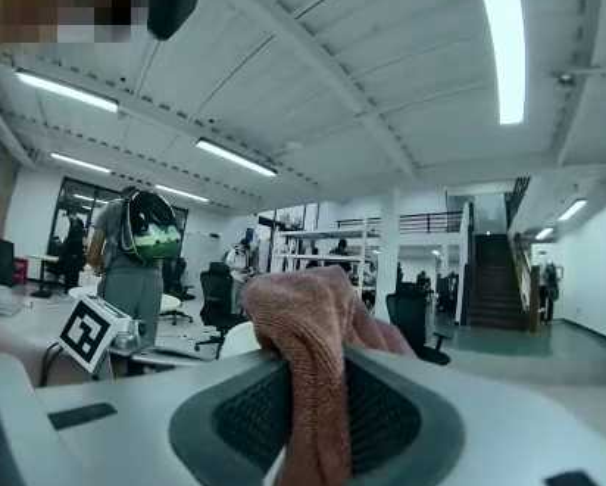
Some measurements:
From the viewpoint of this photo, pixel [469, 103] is 1619 millimetres away.
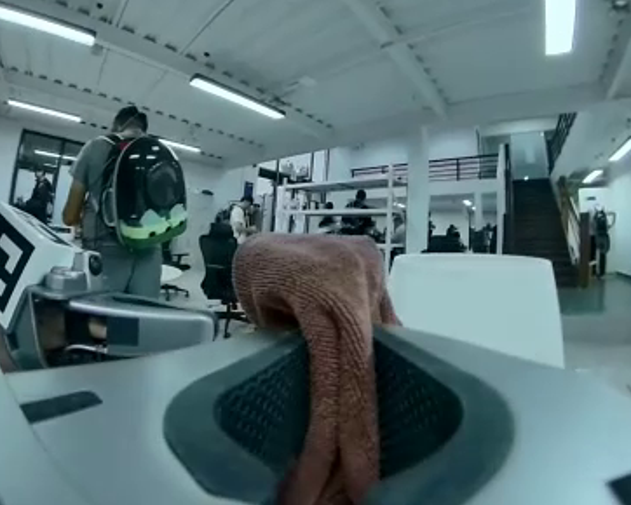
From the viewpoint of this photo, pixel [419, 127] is 3127 millimetres away.
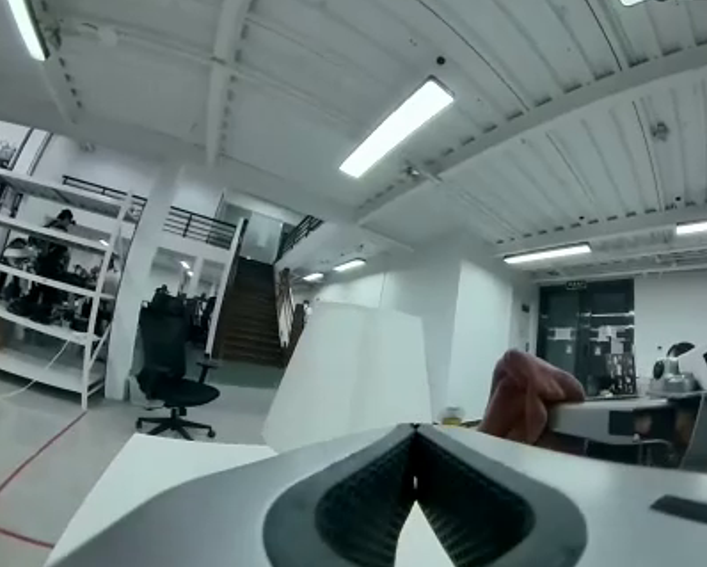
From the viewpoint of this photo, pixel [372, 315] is 288 millimetres away.
